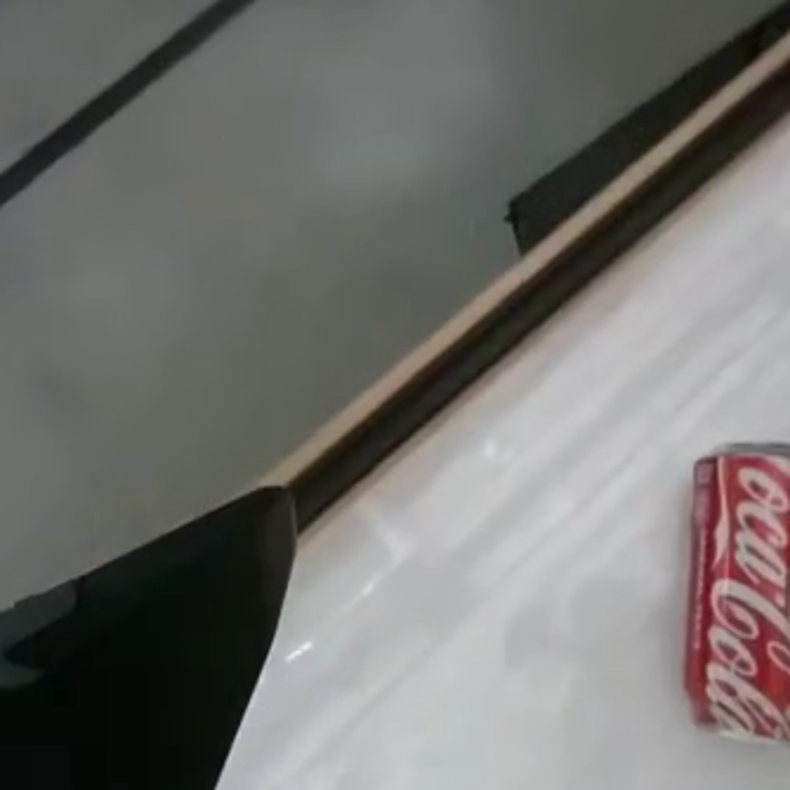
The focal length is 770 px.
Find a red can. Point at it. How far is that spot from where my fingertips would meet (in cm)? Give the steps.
Where the fingertips would meet: pixel (563, 518), depth: about 11.0 cm
Red can: pixel (765, 519), depth: about 31.8 cm
Ahead = object depth - fingertip depth = 31.8 - 11.0 = 20.8 cm
Right of the fingertips: about 10.4 cm
Down from the fingertips: about 3.7 cm
Distance = sqrt(ahead^2 + right^2 + down^2) = sqrt(20.8^2 + 10.4^2 + 3.7^2) = 23.5 cm
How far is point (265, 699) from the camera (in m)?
0.388
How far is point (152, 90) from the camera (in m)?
1.583
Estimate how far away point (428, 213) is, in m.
1.411
